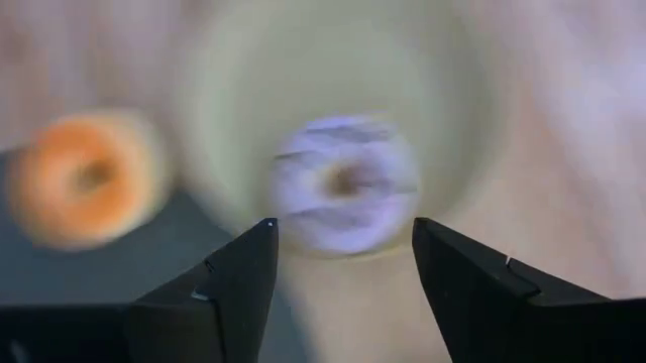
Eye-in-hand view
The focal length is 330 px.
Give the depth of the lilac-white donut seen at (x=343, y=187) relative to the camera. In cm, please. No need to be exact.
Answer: 19 centimeters, roughly.
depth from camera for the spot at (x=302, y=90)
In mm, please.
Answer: Somewhere near 218 millimeters.
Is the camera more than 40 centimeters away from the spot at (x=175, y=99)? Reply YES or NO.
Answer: NO
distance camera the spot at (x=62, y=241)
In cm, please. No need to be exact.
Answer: Estimated at 22 centimeters.
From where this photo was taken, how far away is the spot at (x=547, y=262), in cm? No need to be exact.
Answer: Looks like 21 centimeters.
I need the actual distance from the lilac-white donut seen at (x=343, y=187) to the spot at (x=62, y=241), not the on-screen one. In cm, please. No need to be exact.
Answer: Best guess: 19 centimeters.
